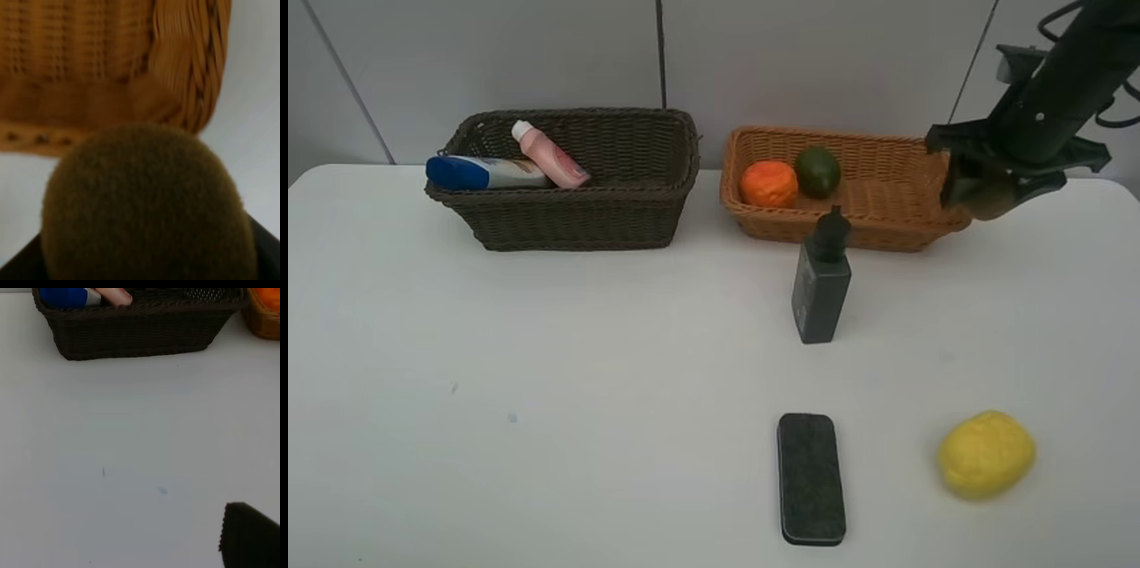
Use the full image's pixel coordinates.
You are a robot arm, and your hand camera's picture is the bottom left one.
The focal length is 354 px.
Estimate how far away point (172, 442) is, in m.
0.46
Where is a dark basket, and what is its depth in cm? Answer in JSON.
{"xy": [136, 328], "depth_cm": 49.0}
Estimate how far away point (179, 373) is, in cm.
52.9
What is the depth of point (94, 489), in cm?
41.1
